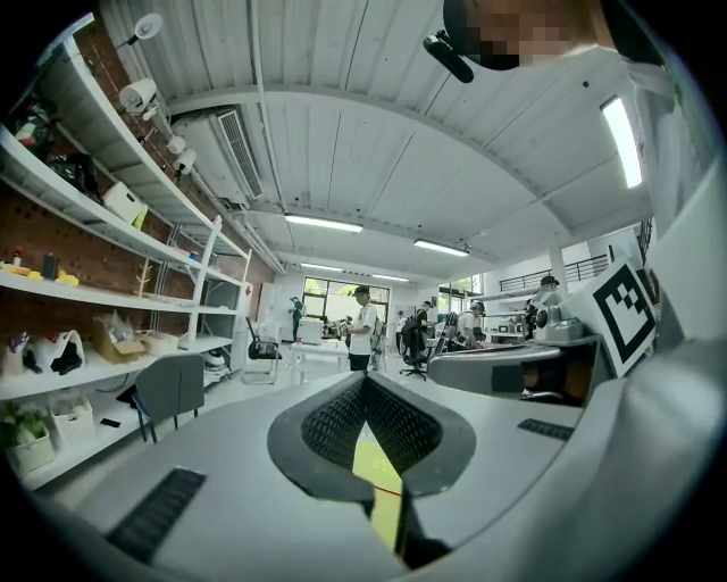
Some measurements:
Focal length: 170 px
The distance from the camera to pixel <376, 249> is 4.2 m.
In terms of distance to the camera, between pixel <306, 335> and pixel <487, 210> the larger belongs to pixel <487, 210>.
Along the camera's viewing axis, pixel <511, 229> is 2.4 m out.
The distance between the lens and pixel <264, 251> is 3.8 m.
